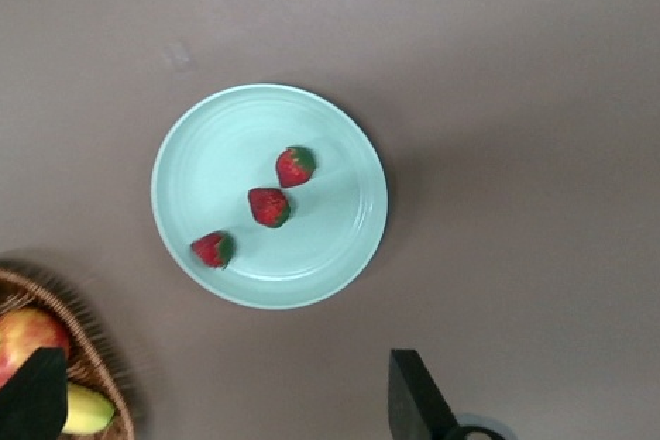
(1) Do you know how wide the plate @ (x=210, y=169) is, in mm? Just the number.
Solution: 197
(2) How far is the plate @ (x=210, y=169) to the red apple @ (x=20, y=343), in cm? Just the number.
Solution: 22.8
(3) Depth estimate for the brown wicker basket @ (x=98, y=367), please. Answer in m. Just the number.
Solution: 0.513
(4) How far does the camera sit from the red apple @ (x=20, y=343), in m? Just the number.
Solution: 0.481
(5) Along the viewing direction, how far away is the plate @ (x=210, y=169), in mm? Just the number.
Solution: 480
